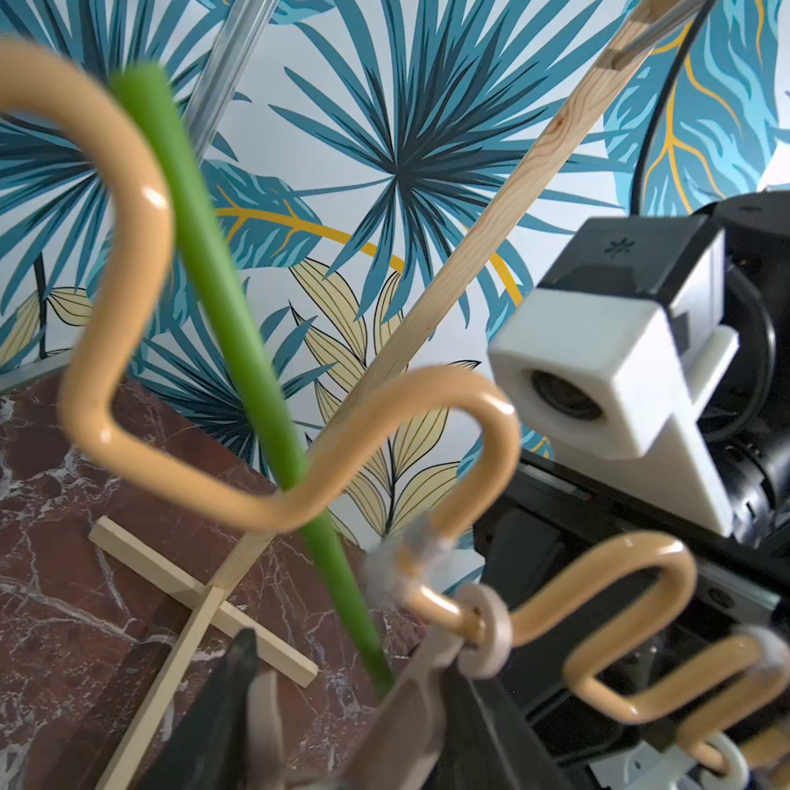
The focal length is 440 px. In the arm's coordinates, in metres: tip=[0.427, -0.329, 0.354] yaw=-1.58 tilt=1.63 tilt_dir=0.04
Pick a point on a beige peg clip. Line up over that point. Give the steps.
Beige peg clip: at (400, 711)
Where the gripper would land: (348, 643)
Gap right in the image ≈ 0.008 m
Gap up in the image ≈ -0.014 m
Image right, in the arm's axes = (cos(yaw), sin(yaw)) = (cos(-1.58), sin(-1.58)) = (-0.009, -1.000)
Image up, in the arm's axes = (-sin(yaw), cos(yaw)) = (1.000, -0.009)
Move = gap right · image right + gap up · image up = 0.008 · (-0.009, -1.000) + (-0.014) · (1.000, -0.009) = (-0.014, -0.008) m
Goal = tip + move = (0.427, -0.329) + (-0.014, -0.008) = (0.413, -0.337) m
Length of the move = √((-0.014)² + (-0.008)²) = 0.016 m
Lined up to begin with (within 0.02 m)? 0.016 < 0.02, so yes
